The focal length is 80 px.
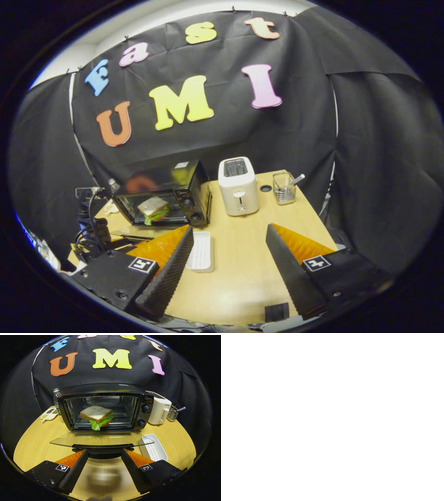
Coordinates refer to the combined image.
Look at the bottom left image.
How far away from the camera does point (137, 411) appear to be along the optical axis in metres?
0.247

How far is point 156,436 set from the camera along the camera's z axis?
29.0 centimetres

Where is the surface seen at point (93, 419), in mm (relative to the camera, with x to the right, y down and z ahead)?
(-63, 5, 264)

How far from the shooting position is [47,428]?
12.25 inches

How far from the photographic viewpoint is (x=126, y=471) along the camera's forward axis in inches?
6.77

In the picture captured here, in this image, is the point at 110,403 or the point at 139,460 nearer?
the point at 139,460

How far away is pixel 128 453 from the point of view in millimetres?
118

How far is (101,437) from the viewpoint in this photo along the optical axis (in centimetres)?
29.8

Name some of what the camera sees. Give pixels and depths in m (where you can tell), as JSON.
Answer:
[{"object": "white oblong tray", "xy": [153, 449], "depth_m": 0.226}, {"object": "wire basket", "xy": [173, 412]}, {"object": "white toaster", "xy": [159, 408], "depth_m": 0.289}, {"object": "round wooden table", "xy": [35, 443]}, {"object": "bottle", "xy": [56, 397], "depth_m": 0.287}, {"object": "sandwich", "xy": [97, 416], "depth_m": 0.273}]

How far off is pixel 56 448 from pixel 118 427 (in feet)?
0.954

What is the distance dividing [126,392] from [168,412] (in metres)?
0.421

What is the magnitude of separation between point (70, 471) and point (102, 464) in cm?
17.0

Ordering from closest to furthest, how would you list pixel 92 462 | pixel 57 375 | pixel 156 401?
pixel 92 462
pixel 156 401
pixel 57 375

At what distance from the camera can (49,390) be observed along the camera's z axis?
51.1 cm

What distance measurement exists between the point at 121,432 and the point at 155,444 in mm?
163

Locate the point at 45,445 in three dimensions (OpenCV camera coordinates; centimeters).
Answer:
(-30.4, 14.5, 22.1)

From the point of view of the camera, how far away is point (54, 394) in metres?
0.275

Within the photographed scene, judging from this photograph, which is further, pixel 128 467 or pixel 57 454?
pixel 57 454
